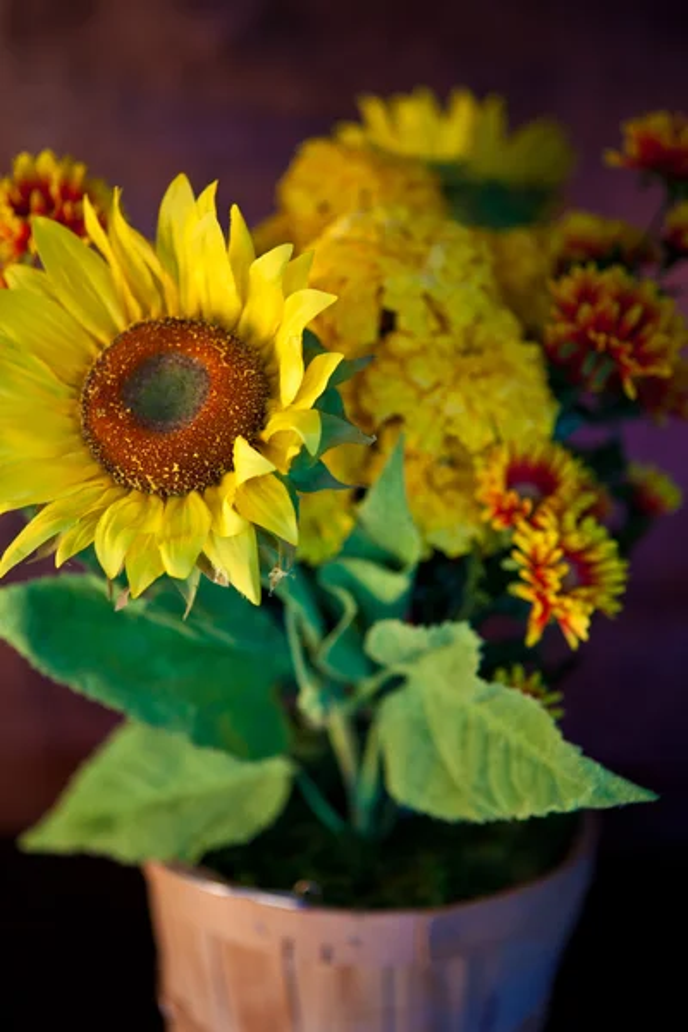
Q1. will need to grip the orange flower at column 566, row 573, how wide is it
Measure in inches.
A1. 1.8 in

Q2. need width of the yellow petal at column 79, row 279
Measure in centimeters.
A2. 1.8 cm

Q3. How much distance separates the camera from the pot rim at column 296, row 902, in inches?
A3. 24.7 in

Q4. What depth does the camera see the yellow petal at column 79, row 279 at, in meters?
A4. 0.526 m

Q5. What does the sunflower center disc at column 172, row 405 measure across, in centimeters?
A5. 6.0 cm

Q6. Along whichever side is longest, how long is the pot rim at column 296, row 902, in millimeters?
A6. 178 mm

